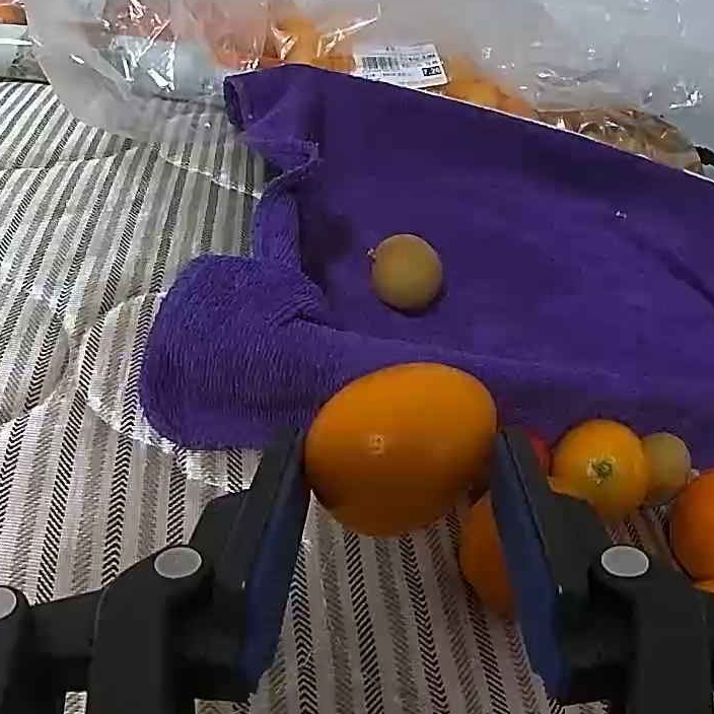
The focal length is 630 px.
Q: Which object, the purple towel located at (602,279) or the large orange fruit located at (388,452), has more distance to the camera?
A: purple towel
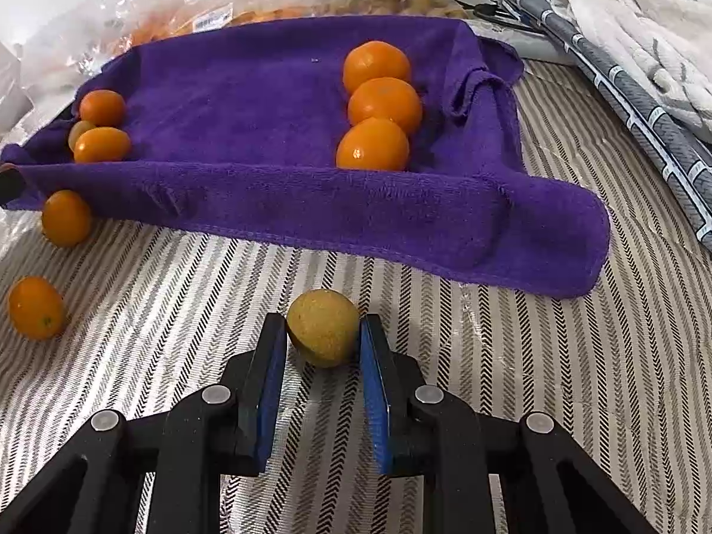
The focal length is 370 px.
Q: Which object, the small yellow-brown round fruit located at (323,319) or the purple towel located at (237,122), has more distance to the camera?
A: purple towel
